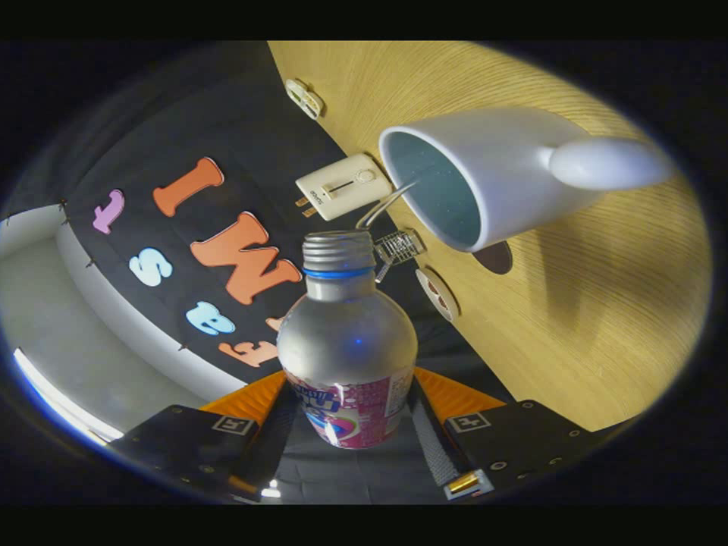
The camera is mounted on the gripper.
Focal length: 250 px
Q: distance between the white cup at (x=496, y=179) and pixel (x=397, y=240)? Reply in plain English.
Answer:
Straight line: 0.532 m.
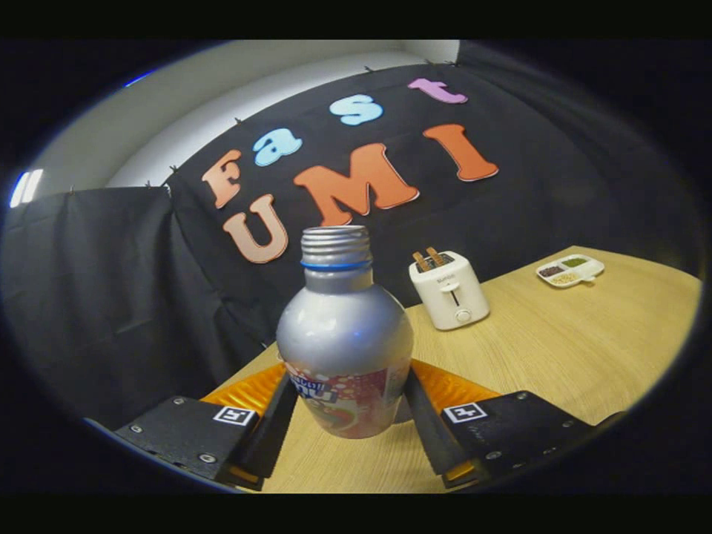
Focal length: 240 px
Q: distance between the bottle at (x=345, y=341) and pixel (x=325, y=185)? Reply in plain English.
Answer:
Straight line: 0.800 m.
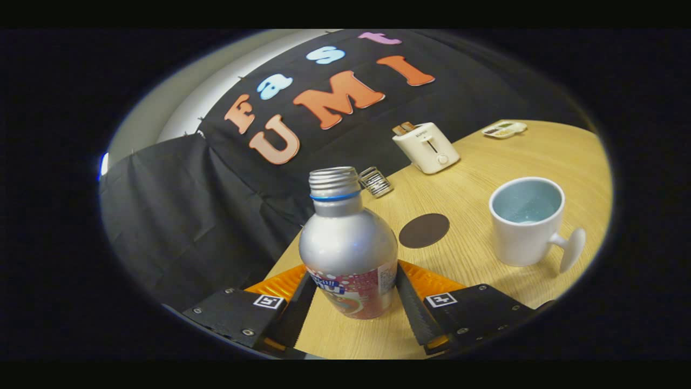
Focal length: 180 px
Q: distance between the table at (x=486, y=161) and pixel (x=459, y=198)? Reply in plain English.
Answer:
Straight line: 0.157 m.
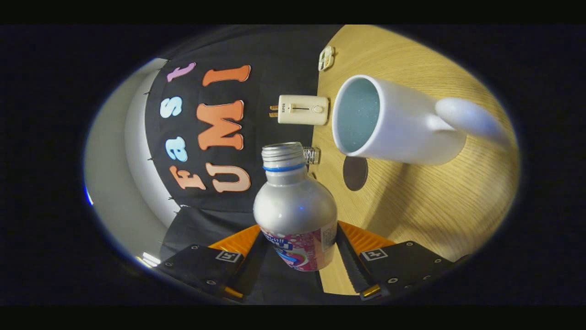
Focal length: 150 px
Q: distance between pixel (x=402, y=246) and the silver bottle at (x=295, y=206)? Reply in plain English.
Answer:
Straight line: 0.081 m.
